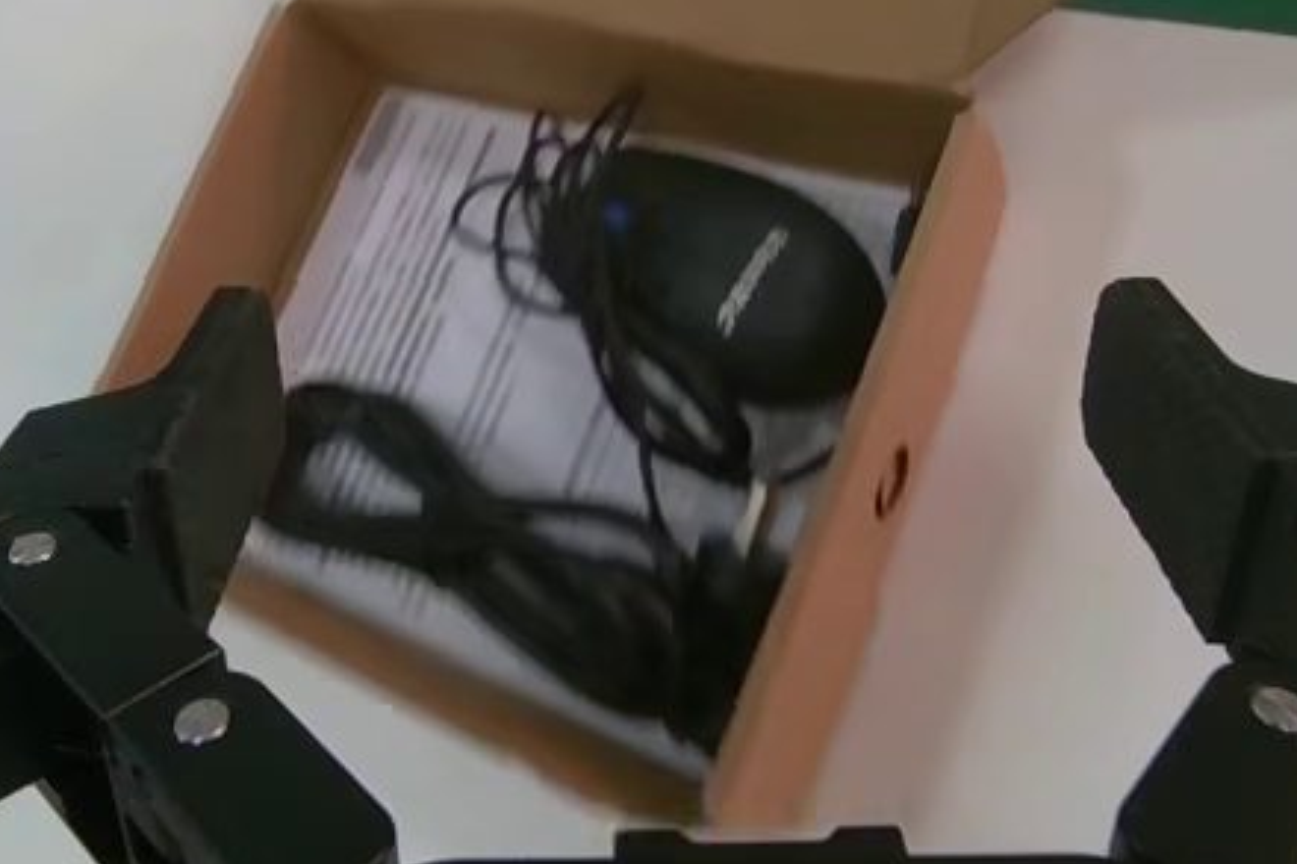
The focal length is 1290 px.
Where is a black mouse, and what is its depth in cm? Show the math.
Position in the image: (747, 269)
Opposite edges: (675, 335), (802, 195)
Span in pixels = sqrt((802 - 675)^2 + (335 - 195)^2) = 189 px
Real span: about 4.9 cm
Depth = focal length * real span / span in pixels = 1290 * 4.9 / 189 = 33.4 cm
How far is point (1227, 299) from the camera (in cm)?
31.0
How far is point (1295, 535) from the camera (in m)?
0.108
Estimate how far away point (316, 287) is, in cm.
43.3
